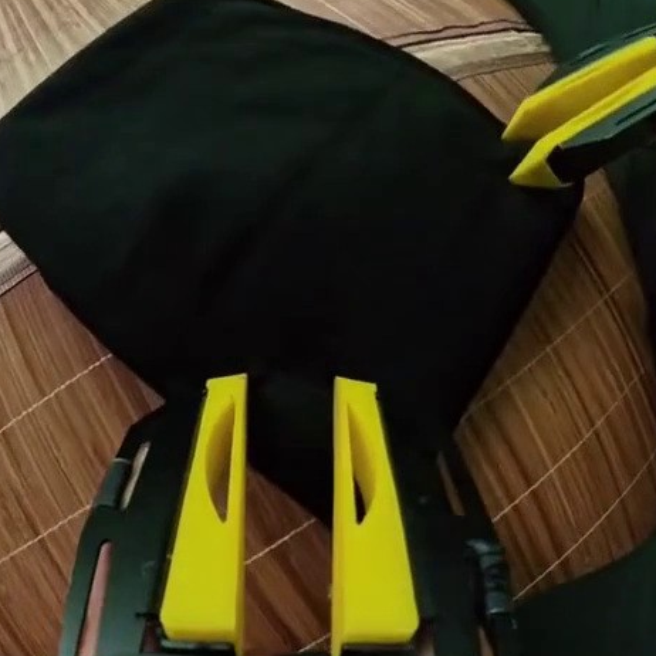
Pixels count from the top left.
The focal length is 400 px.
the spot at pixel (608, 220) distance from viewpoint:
13 inches.
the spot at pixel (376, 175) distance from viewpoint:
10 inches.
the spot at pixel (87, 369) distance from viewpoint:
8 inches.
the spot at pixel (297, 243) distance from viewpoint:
9 inches.
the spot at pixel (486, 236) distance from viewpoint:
10 inches.
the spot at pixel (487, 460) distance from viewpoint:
9 inches.
